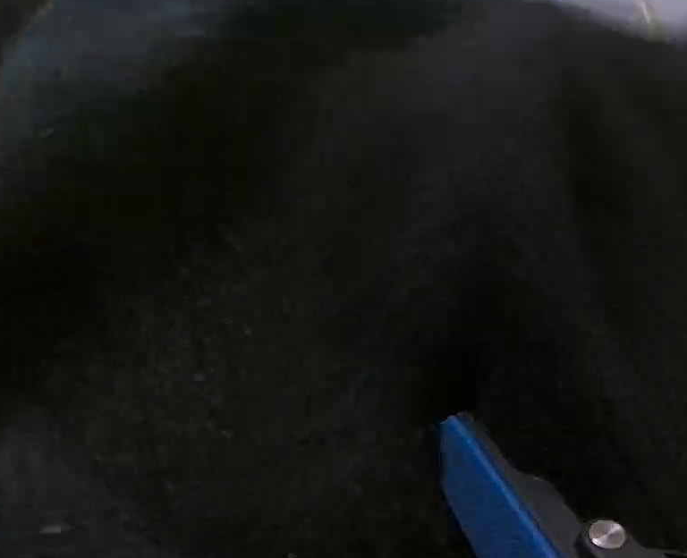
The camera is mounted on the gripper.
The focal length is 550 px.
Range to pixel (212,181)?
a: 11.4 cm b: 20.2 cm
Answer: a
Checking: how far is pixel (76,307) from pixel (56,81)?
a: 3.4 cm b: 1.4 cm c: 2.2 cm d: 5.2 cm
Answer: d
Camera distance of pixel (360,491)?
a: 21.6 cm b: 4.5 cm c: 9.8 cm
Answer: c
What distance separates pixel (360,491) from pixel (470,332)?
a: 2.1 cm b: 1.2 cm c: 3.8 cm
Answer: c
